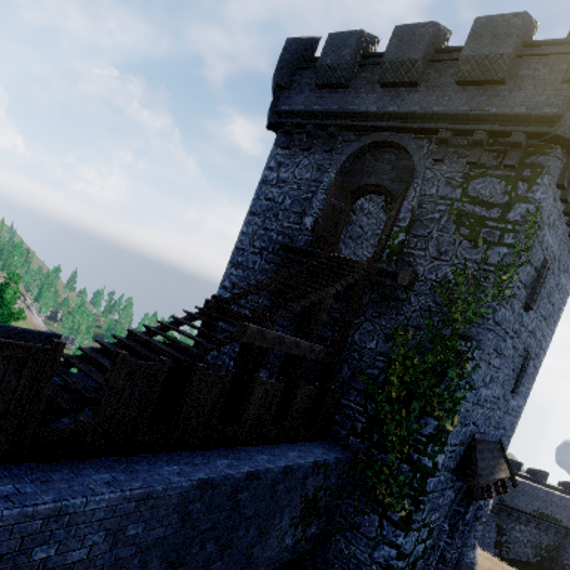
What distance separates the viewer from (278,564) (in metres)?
11.7

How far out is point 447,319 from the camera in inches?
537

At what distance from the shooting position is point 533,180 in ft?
44.4

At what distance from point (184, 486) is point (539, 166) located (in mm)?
12147

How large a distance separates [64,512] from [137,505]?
4.20 ft

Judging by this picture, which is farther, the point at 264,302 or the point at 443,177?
the point at 264,302

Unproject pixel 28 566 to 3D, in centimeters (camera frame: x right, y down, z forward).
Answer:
(-304, 335, 516)

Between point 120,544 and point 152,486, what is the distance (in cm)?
89

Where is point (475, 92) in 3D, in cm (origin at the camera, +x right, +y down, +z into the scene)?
(535, -543, 1459)

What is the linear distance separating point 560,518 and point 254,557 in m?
45.6

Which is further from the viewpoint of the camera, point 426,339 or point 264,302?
point 264,302

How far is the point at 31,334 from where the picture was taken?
9.00 metres

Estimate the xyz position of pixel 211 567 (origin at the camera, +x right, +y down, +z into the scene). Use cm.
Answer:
(-144, 550, 877)

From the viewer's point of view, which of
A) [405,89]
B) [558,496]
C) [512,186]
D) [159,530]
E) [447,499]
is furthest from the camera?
[558,496]

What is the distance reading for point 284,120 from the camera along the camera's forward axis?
18.5 meters

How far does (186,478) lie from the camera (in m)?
7.46

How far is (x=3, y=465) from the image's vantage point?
220 inches

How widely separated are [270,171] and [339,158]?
9.74 ft

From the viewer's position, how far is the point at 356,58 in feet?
56.0

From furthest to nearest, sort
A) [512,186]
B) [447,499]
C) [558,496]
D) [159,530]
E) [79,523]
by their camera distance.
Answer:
[558,496]
[447,499]
[512,186]
[159,530]
[79,523]

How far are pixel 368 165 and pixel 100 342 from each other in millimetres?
11390

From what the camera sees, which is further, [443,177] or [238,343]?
[238,343]

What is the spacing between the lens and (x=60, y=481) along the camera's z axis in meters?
5.76
